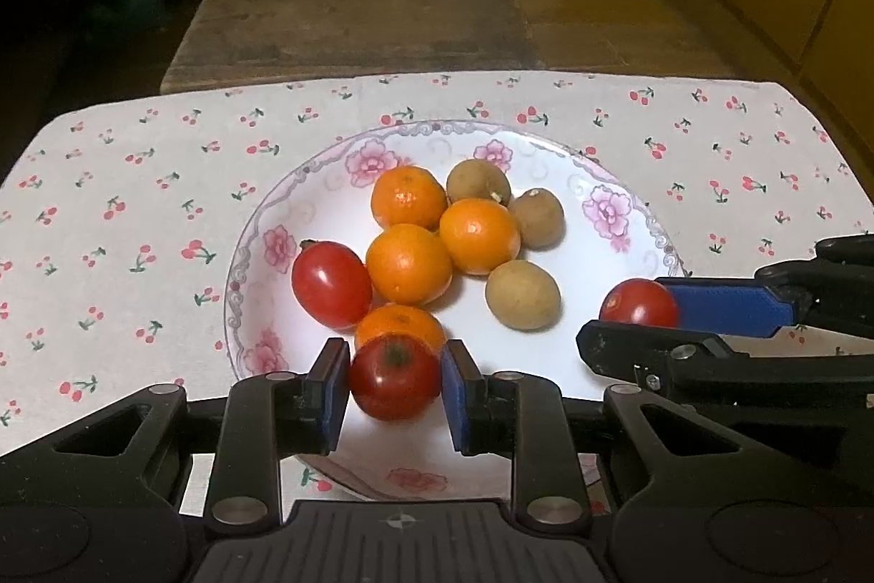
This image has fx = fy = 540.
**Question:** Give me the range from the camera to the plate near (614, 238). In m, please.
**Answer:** 0.234m, roughly.

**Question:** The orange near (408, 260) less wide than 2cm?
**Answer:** No.

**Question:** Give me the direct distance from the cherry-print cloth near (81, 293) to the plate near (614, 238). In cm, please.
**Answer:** Roughly 26.0cm in a straight line.

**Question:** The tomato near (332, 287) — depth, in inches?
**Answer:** The camera is 8.0in from the tomato near (332, 287).

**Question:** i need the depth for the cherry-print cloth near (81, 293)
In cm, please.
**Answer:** Approximately 23.4cm.

